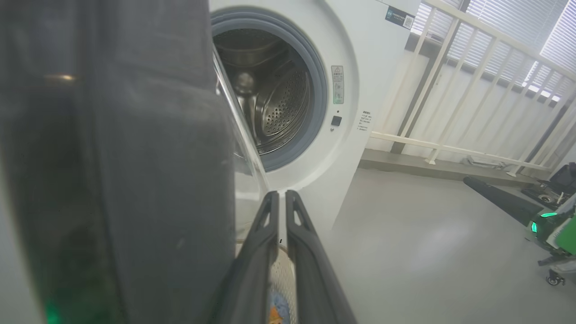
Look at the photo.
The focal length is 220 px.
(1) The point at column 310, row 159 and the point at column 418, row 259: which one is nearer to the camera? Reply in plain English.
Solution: The point at column 310, row 159.
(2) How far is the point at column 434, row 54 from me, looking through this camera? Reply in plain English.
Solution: 119.7 centimetres, roughly.
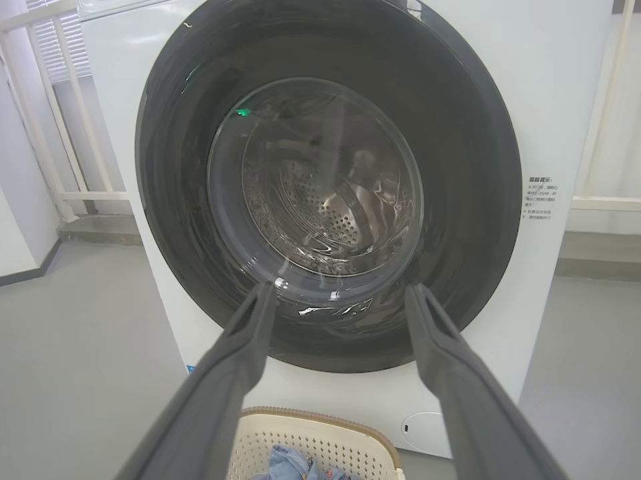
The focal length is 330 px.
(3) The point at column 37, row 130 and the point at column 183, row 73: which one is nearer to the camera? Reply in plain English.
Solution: The point at column 183, row 73.
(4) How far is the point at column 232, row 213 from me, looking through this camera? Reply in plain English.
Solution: 45.6 centimetres, roughly.
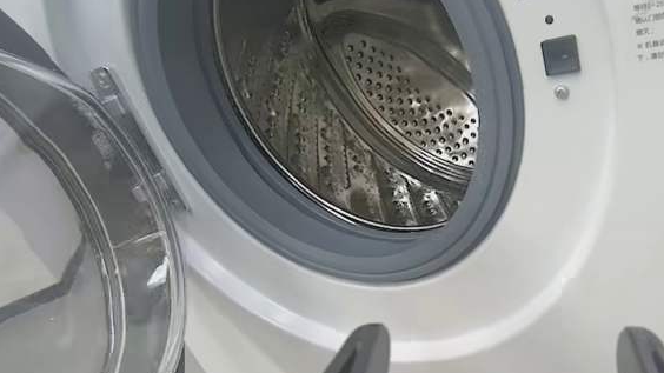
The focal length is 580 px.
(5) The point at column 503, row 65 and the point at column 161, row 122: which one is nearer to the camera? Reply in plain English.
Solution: The point at column 503, row 65.
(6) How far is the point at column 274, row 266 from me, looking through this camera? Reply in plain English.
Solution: 54.7 centimetres, roughly.
